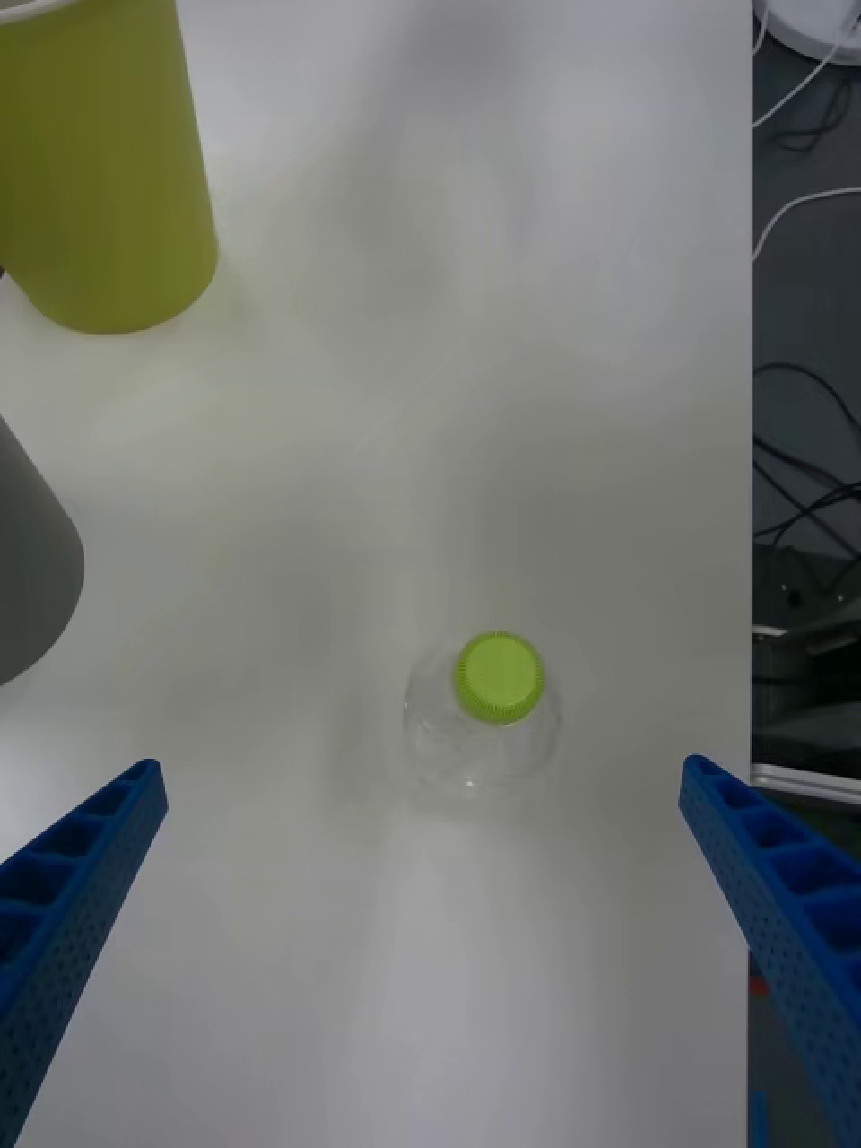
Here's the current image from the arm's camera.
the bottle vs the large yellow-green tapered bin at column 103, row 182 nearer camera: The bottle
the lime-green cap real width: 30 millimetres
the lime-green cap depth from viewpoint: 237 millimetres
